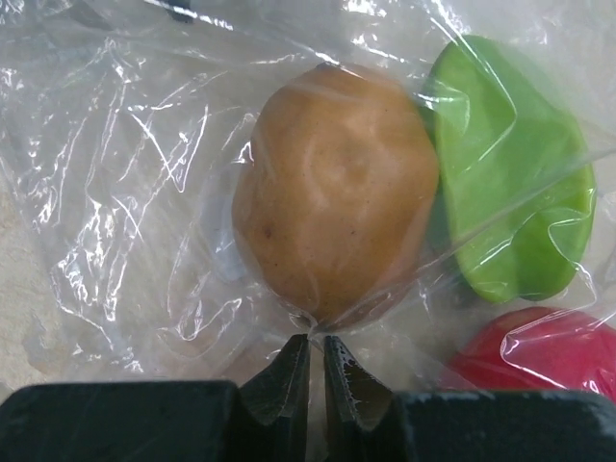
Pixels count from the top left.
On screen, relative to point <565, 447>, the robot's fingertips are higher.
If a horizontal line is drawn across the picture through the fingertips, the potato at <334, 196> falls above it.
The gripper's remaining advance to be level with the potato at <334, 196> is 1.1 cm.
